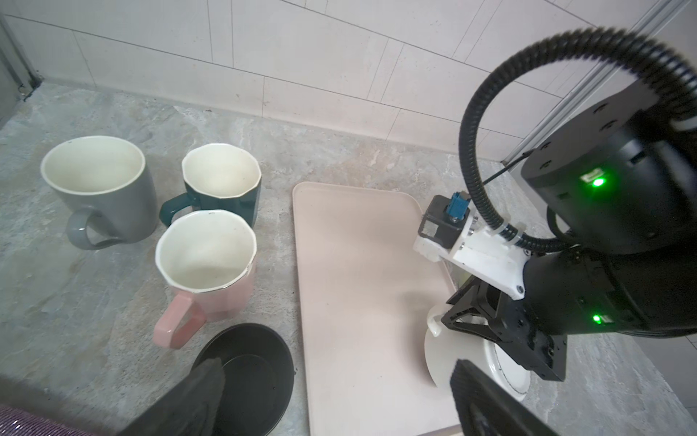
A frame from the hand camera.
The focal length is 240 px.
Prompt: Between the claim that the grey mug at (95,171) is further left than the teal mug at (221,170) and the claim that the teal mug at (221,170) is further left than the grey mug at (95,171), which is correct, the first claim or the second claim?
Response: The first claim.

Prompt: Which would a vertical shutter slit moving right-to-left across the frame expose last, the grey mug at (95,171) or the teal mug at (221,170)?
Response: The grey mug.

